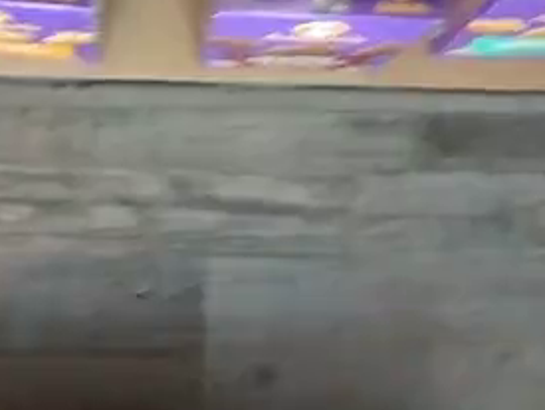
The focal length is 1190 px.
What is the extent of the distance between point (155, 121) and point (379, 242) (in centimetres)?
21.1

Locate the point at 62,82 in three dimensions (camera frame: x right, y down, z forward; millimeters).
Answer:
(-172, -100, 964)

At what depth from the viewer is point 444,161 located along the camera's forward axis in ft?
3.298

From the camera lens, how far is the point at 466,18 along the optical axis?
83.5cm

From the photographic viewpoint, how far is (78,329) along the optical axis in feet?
3.185

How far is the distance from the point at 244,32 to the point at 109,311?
30.3 centimetres

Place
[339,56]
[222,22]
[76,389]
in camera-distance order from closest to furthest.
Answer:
1. [222,22]
2. [339,56]
3. [76,389]

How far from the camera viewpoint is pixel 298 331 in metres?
0.990

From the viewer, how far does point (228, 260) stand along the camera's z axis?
985 mm

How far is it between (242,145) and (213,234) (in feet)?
0.256

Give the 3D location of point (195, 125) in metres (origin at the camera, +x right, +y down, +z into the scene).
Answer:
(-0.064, -0.066, 0.985)

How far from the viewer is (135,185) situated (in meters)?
0.979

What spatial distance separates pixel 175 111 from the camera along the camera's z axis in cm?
98.4

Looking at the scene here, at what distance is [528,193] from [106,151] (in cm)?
35.2

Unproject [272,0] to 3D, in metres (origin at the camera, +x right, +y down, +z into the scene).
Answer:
(0.000, -0.124, 0.724)

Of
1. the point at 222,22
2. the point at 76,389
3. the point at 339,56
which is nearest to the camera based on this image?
the point at 222,22

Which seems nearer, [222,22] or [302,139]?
[222,22]

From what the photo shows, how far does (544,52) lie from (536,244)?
173mm

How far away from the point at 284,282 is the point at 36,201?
21.5 cm

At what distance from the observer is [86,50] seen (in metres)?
0.857

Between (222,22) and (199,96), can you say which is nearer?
(222,22)

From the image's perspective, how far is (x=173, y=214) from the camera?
3.220 ft

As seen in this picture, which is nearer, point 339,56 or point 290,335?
point 339,56
